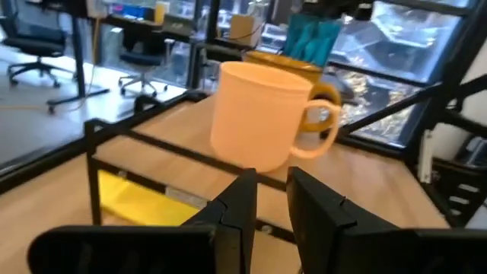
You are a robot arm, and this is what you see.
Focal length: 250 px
(1) Measure the gap from the fingertips to the orange mug at (259, 114). (in m) Digits only.
Solution: 0.104
